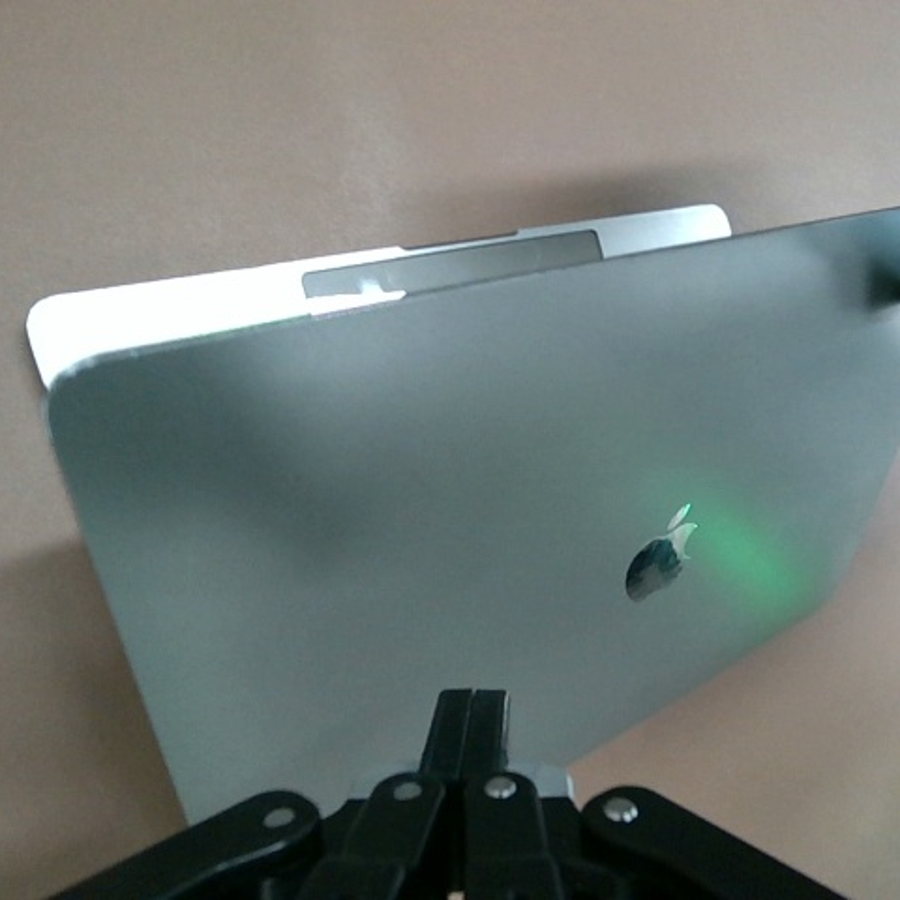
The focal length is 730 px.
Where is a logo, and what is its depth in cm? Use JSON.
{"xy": [657, 563], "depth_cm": 27.1}
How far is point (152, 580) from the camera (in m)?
0.151
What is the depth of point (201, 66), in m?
0.245
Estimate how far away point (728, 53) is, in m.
0.376
